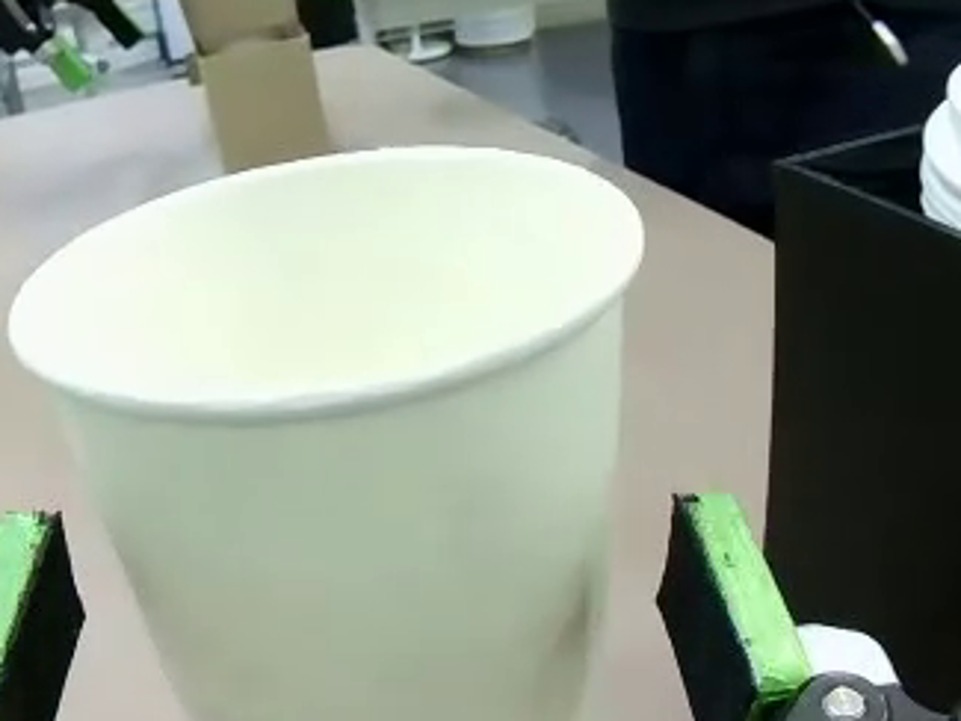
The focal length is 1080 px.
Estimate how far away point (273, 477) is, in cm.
11.7
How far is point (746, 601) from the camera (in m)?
0.107
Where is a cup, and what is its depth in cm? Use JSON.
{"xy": [238, 308], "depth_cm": 18.7}
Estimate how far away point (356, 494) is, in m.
0.117
